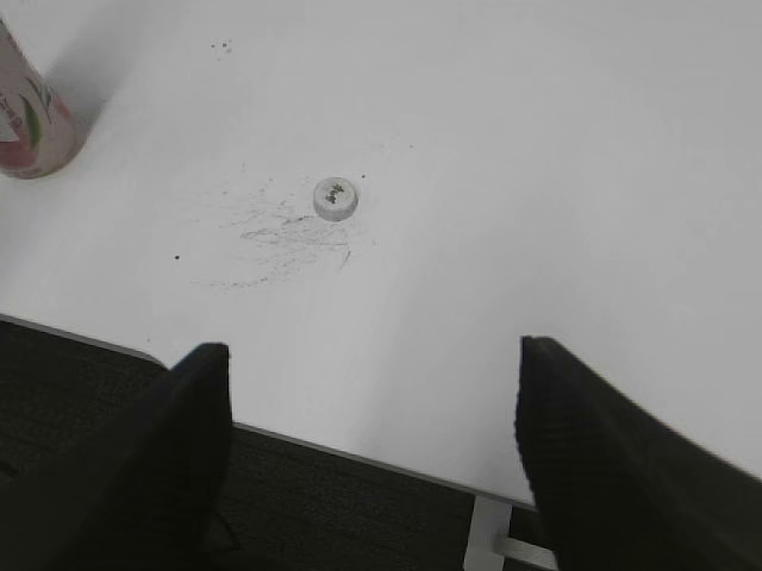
Estimate depth: the bottle. Use cm. Tell me briefly.
=> 38.9 centimeters, roughly.
Which side of the fingers is the bottle on, and how far over? Use cm. Tell me briefly.
=> Close to 21.9 centimeters left.
